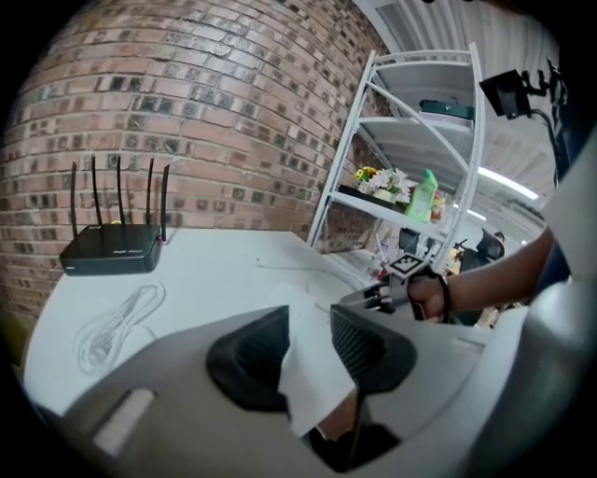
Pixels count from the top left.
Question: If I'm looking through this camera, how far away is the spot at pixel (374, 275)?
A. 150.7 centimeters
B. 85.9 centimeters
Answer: B.

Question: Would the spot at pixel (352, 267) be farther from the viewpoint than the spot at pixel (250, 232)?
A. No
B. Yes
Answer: B.

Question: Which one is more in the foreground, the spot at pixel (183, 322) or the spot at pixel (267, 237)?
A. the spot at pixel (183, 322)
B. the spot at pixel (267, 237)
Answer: A.

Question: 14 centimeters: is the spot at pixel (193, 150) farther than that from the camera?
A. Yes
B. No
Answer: A.

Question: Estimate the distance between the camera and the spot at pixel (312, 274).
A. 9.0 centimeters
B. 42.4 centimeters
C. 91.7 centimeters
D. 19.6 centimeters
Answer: B.

